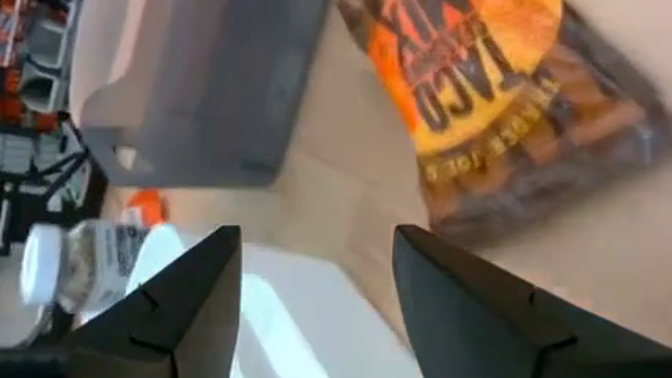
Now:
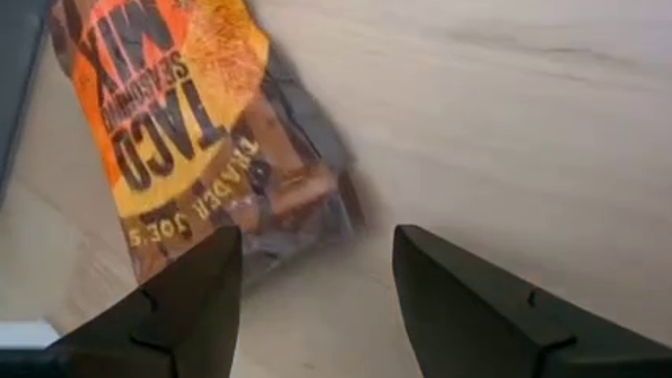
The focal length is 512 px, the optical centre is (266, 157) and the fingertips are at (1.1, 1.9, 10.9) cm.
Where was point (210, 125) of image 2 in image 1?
[510, 71]
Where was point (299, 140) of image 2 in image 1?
[600, 80]
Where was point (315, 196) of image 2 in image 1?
[618, 128]
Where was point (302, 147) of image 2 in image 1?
[604, 85]
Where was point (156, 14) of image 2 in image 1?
out of view
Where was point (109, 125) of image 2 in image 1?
[410, 79]
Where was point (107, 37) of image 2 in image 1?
[409, 8]
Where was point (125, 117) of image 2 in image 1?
[426, 71]
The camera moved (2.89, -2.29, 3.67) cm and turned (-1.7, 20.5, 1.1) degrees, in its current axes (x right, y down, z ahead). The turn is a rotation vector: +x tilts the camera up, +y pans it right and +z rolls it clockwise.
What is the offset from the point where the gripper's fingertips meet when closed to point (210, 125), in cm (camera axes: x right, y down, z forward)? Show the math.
In image 1: (510, 71)
Lens distortion: small
With the camera's turn undone = (510, 71) rotated by (1.7, -20.5, -1.1) degrees = (310, 61)
Shift in x = 310 - 210 = 100 px
Pixels from centre = 310 - 266 = 44 px
Depth = (focal length * move right - pixels from centre * move ahead) / shift = (512 * 2.89 - 44 * 3.67) / 100 = (1479.68 - 161.48) / 100 = 1318.2 / 100 = 13.2 cm
Right of the camera = (x - centre x) * depth / focal length = (210 - 266) * 13.2 / 512 = -1.4 cm
Down from the camera = (y - centre y) * depth / focal length = (125 - 157) * 13.2 / 512 = -0.8 cm
Offset = (right, down, depth) - fingertips = (-1.4, -0.8, 13.2) - (1.1, 1.9, 10.9) = (-2.5, -2.7, 2.3) cm
Is that point where the fingertips would close? no
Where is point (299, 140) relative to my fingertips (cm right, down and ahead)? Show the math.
In image 1: (600, 80)
Lens distortion: small
With the camera's turn undone = (600, 80) rotated by (1.7, -20.5, -1.1) degrees = (380, 72)
Shift in x = 380 - 299 = 81 px
Pixels from centre = 380 - 266 = 114 px
Depth = (focal length * move right - pixels from centre * move ahead) / shift = (512 * 2.89 - 114 * 3.67) / 81 = (1479.68 - 418.38) / 81 = 1061.3 / 81 = 13.1 cm
Right of the camera = (x - centre x) * depth / focal length = (299 - 266) * 13.1 / 512 = 0.8 cm
Down from the camera = (y - centre y) * depth / focal length = (140 - 157) * 13.1 / 512 = -0.4 cm
Offset = (right, down, depth) - fingertips = (0.8, -0.4, 13.1) - (1.1, 1.9, 10.9) = (-0.3, -2.3, 2.2) cm
Is that point where the fingertips would close? no
